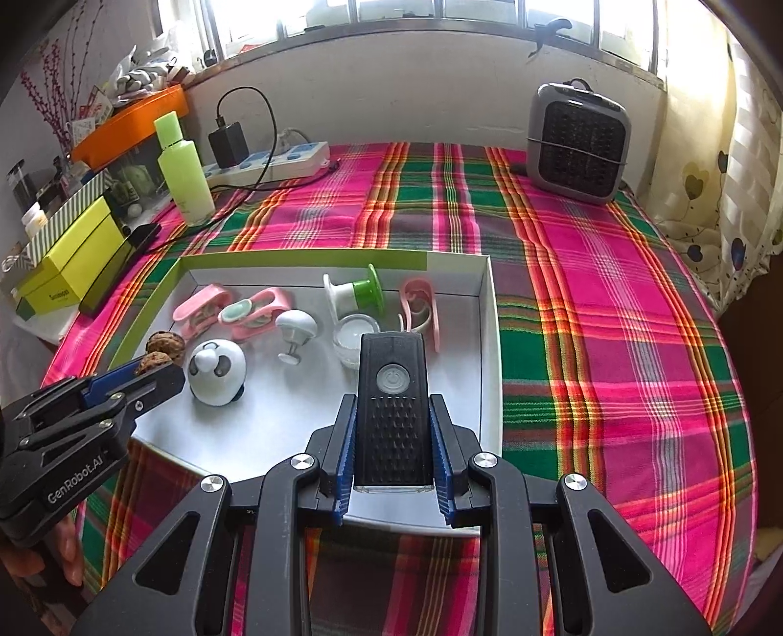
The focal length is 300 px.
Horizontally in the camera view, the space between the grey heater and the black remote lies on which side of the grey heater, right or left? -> left
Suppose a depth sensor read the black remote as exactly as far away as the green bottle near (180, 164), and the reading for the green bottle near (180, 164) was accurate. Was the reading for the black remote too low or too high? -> too high
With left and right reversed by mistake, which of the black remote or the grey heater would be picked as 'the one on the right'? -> the black remote
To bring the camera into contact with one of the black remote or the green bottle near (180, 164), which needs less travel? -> the black remote
